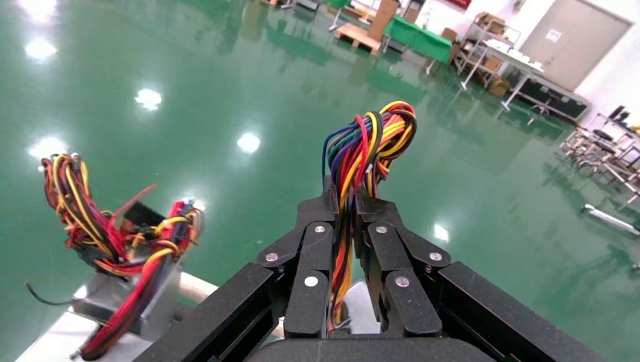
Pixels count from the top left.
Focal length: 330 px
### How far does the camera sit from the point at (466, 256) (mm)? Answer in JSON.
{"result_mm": 2290}

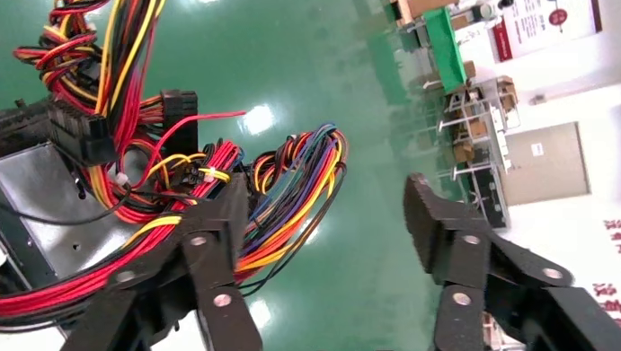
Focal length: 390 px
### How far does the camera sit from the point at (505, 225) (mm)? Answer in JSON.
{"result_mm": 6353}

